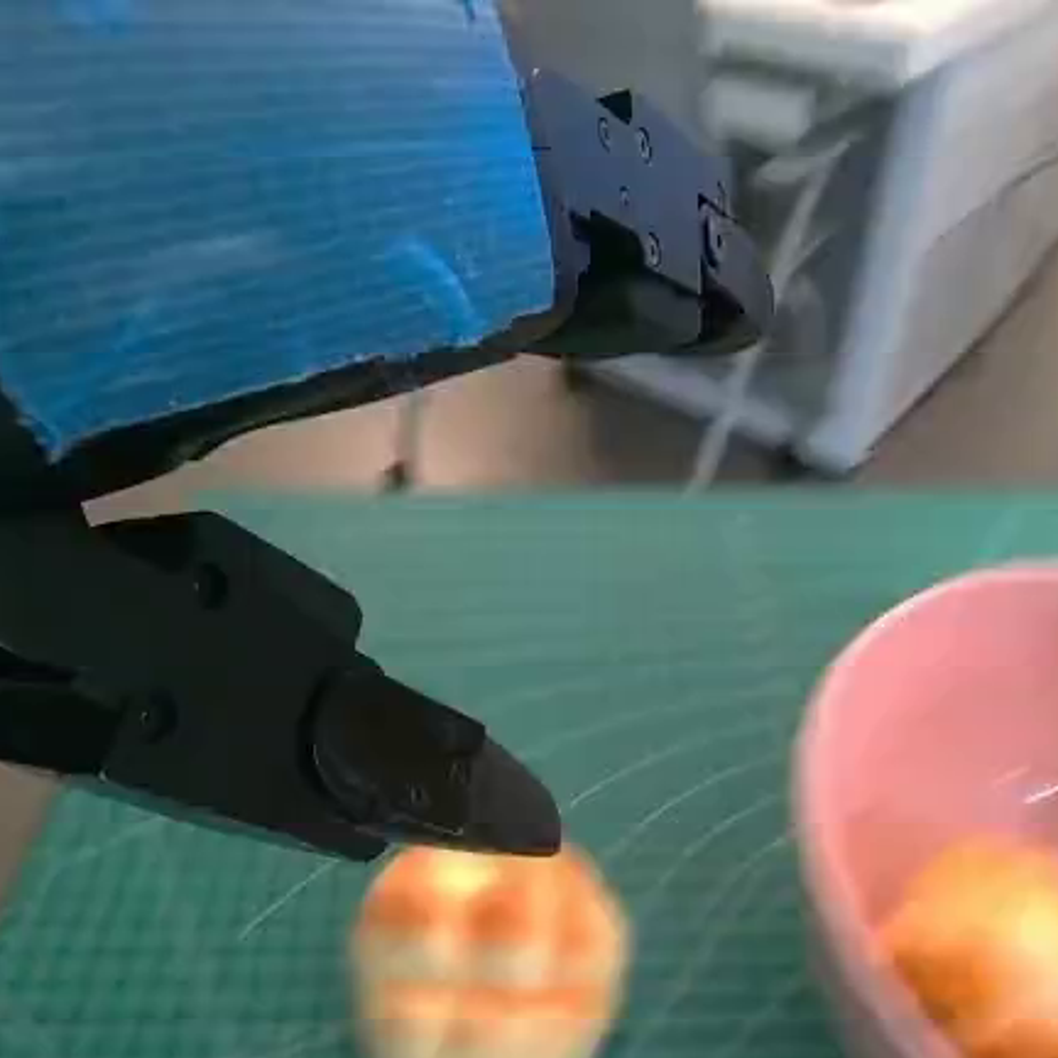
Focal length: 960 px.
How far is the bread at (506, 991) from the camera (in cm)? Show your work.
True size: about 6.7 cm
Opposite edges: (356, 991), (620, 991)
Apparent size = 620 - 356 = 264 px
Distance from the camera = focal length * true size / apparent size = 960 * 6.7 / 264 = 24.4 cm
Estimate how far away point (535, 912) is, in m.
0.238
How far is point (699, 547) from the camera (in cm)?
43.0
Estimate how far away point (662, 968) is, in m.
0.283
